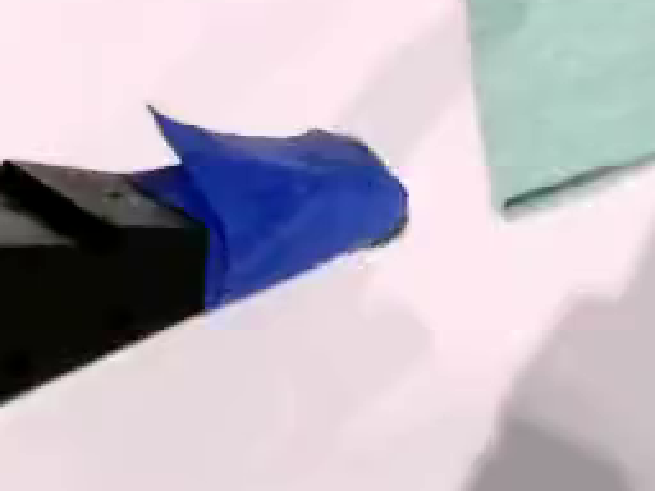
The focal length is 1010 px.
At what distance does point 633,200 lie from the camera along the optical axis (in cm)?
12.0

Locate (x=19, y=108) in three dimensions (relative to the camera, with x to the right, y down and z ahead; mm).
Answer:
(-59, -26, 203)

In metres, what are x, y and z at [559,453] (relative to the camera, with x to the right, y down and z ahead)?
(0.030, 0.027, 0.127)

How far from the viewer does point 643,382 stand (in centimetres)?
11.9

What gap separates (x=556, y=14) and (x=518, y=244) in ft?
0.098

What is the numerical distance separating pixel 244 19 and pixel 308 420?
6.4 cm

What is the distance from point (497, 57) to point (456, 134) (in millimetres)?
13

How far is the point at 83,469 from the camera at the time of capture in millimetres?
192

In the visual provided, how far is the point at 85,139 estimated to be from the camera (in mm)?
190

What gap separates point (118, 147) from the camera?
0.183 meters

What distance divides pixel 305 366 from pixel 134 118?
0.186ft

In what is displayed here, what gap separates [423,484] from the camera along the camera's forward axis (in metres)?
0.141

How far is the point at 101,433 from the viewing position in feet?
0.620

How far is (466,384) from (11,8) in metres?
0.124

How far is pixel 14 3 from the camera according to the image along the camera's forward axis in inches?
8.06

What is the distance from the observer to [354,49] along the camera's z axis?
5.87 inches

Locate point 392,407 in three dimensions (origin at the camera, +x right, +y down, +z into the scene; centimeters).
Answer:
(1.0, 2.3, 14.5)

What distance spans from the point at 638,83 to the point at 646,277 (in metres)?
0.023
